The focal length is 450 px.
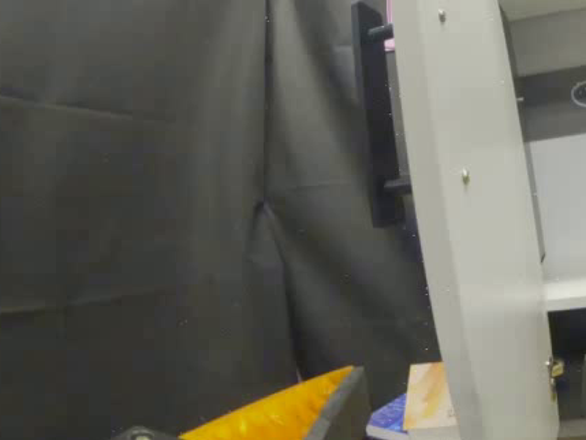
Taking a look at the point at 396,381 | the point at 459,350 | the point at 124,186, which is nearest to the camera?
the point at 459,350

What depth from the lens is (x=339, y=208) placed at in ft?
3.530

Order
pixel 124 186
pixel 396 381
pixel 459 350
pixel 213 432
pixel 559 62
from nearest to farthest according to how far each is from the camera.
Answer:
pixel 213 432, pixel 459 350, pixel 559 62, pixel 124 186, pixel 396 381

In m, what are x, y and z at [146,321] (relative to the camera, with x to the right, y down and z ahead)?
(-0.303, 0.229, 0.819)

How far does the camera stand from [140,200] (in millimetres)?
856

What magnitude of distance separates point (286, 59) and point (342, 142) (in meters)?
0.330

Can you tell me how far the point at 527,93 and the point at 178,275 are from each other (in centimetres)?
78.0

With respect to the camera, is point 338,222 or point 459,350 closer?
point 459,350

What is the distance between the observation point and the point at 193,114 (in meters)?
0.988

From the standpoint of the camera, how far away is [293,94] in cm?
113.8

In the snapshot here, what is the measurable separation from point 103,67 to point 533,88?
82.6 cm

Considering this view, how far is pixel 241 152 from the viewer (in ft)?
3.608

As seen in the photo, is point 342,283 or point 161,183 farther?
point 342,283

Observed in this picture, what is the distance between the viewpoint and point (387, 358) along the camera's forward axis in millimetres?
1045

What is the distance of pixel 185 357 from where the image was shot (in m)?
0.864

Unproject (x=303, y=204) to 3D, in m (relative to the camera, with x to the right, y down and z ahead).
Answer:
(0.028, -0.045, 1.114)

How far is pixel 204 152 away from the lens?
3.290 feet

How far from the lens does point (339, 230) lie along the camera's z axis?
3.533 feet

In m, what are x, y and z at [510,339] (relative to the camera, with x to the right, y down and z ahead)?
(0.124, 0.088, 0.235)

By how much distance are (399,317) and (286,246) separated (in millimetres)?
346

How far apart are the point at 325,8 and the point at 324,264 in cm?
79.8

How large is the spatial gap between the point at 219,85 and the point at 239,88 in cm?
7.8
